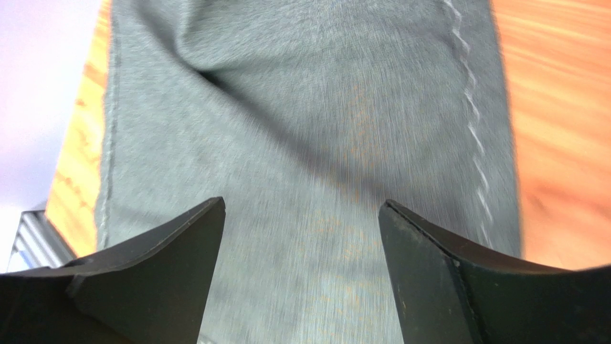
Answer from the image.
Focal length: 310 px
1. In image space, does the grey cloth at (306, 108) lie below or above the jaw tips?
above
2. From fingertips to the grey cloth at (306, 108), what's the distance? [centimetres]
13.7
